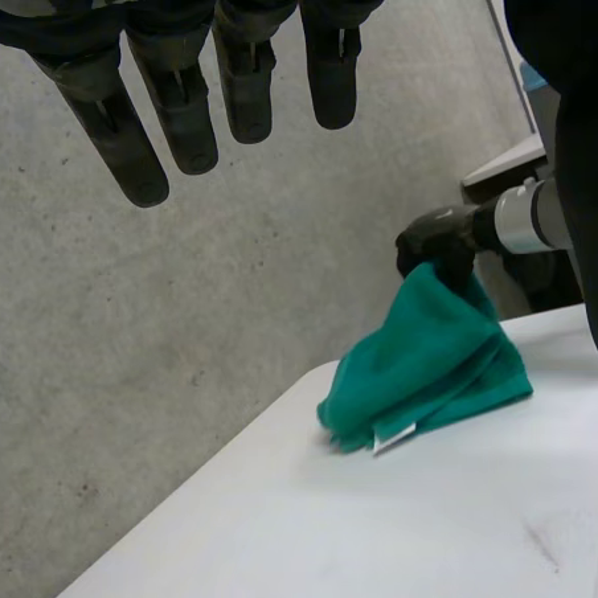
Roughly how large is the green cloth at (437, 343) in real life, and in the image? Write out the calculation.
Real size ≈ 18.7 cm
Edge pixels: (335, 380), (498, 322)
Size in the image = √((498 − 335)² + (380 − 322)²) = 173 px
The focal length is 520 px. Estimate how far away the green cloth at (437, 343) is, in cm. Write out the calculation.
Distance = focal length × real size ÷ size in the image = 520 × 18.7 ÷ 173 = 56.2 cm
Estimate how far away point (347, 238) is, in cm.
112.5
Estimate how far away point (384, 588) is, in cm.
35.5
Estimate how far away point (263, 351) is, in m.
0.87
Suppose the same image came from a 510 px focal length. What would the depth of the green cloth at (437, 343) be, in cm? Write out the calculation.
Distance = focal length × real size ÷ size in the image = 510 × 18.7 ÷ 173 = 55.1 cm
